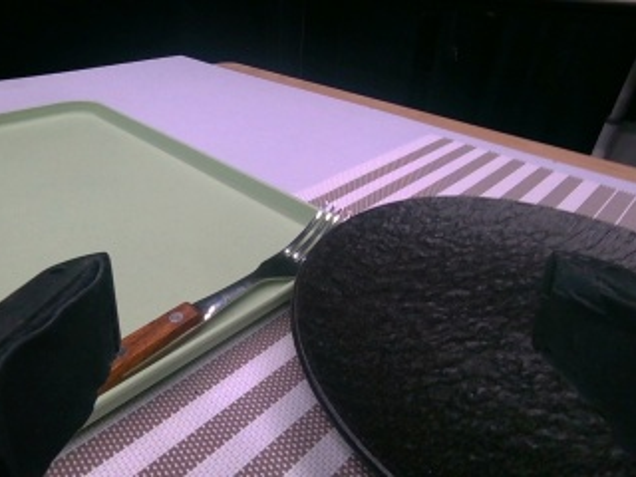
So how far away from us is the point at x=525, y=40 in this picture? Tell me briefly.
Looks like 148.3 cm.
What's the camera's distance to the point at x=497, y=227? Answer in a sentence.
The depth is 25.8 cm.
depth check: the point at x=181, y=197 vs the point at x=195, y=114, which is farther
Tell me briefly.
Farther: the point at x=195, y=114
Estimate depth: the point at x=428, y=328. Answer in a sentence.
The depth is 19.3 cm.
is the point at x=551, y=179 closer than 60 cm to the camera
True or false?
true
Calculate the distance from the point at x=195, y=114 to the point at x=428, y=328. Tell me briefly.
Around 37.0 cm.
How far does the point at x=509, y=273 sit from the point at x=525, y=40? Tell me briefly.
Around 154.1 cm, point to point.
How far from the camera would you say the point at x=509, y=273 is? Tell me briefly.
23.1 cm or so.
